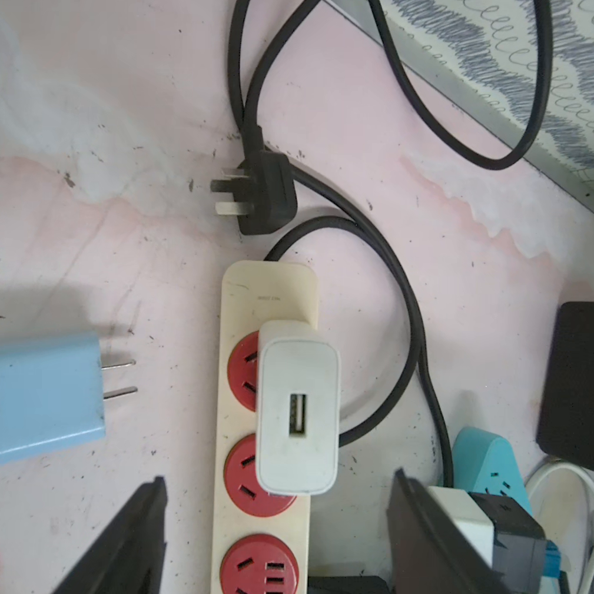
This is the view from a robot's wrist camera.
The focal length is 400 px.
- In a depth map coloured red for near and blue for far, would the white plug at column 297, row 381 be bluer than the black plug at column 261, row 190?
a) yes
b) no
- b
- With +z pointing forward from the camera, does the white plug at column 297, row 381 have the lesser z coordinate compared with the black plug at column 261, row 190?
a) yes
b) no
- a
